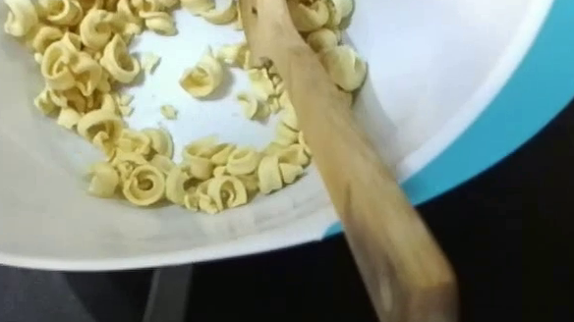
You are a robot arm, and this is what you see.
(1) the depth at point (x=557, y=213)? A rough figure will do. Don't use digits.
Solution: Three hundred fifty-two millimetres.
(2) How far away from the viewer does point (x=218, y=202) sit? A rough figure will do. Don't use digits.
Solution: Three hundred forty-one millimetres.
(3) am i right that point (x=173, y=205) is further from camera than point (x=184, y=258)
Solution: Yep.
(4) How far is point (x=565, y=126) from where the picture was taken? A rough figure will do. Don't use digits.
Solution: Three hundred sixty-seven millimetres.
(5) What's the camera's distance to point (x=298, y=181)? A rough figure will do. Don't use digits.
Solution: Three hundred forty-one millimetres.
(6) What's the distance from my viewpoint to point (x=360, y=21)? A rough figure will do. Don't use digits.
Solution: Three hundred sixty-nine millimetres.
